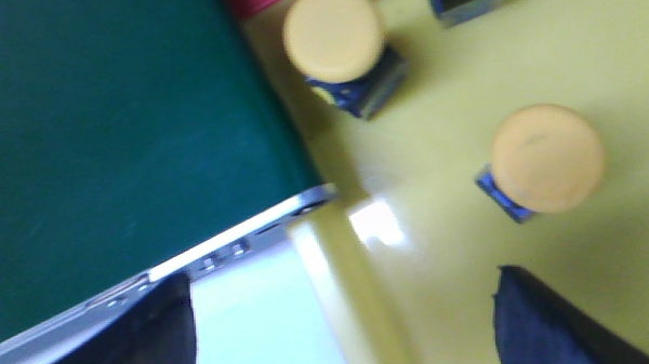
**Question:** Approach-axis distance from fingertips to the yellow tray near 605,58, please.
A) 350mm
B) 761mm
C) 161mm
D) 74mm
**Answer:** C

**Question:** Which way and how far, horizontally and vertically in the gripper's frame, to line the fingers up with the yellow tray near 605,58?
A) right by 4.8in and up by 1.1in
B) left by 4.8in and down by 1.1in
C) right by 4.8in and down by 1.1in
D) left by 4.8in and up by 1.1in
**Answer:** A

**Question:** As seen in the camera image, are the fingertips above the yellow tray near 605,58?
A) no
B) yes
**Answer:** A

